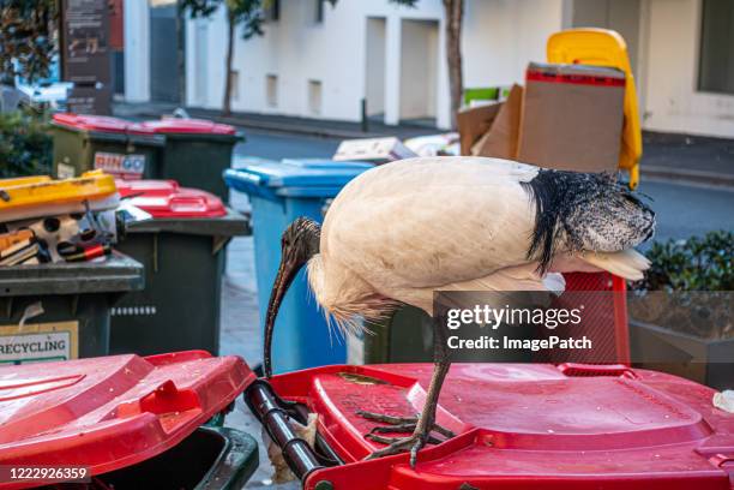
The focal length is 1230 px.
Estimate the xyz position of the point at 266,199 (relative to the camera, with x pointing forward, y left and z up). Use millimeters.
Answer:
(6285, 512, 230)

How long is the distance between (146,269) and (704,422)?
3714mm

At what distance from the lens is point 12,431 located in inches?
122

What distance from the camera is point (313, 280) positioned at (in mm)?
4133

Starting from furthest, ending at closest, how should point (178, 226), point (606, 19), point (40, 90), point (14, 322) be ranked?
point (606, 19) → point (40, 90) → point (178, 226) → point (14, 322)

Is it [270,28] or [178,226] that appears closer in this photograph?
[178,226]

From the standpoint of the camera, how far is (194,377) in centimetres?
336

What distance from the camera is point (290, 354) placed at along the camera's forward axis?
19.9 ft

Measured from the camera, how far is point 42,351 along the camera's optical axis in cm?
485

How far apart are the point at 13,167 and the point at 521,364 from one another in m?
7.60

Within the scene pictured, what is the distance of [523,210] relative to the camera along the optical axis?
340 cm

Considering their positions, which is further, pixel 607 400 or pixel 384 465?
pixel 607 400

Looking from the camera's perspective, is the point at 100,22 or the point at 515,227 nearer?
the point at 515,227

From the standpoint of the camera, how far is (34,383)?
11.4 ft

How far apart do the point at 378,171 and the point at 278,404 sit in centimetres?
75

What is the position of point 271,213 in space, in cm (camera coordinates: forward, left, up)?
(628, 49, 16)

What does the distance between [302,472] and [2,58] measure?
420 inches

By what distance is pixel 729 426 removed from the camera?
326cm

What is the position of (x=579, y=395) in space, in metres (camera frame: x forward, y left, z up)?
(3.51, -0.61, -0.43)

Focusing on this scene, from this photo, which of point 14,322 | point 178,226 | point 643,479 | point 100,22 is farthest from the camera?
point 100,22

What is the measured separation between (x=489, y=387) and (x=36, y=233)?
2205 millimetres

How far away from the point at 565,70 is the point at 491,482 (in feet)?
14.1

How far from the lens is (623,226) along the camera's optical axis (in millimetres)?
3383
